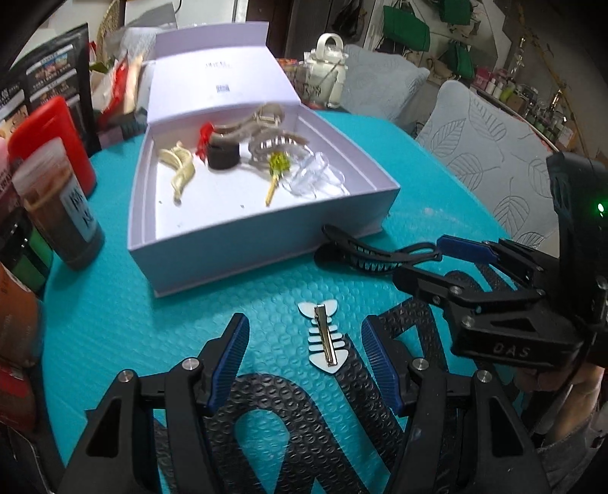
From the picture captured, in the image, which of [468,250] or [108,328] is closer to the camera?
[108,328]

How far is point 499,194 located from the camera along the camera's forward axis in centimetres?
36.2

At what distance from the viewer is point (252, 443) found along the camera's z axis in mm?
110

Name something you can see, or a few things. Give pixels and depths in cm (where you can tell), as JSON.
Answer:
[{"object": "box", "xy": [266, 236], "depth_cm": 16.3}, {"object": "teal mat", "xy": [236, 304], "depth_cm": 16.5}, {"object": "red canister", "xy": [53, 141]}, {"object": "white fishbone hair clip", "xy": [323, 336], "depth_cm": 15.5}, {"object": "black clip", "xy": [376, 255], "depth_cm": 18.8}]

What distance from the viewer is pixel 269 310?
6.57 inches

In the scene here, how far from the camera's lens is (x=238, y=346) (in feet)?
0.32

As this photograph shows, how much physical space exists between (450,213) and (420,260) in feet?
0.54

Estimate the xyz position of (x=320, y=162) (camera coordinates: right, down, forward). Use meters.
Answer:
(0.022, -0.120, 0.279)

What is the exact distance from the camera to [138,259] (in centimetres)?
12.1

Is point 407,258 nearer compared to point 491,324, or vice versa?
point 491,324

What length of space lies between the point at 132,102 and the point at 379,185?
0.38m

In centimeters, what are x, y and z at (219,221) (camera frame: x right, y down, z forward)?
(-5.0, -2.2, 13.4)

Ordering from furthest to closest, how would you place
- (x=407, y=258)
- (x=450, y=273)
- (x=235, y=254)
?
(x=450, y=273)
(x=407, y=258)
(x=235, y=254)

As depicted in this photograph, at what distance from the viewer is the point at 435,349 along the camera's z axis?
0.538ft

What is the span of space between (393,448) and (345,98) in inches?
37.97

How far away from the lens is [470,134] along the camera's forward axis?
38.4 centimetres

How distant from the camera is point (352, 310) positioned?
177 millimetres

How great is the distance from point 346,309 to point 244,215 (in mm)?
103
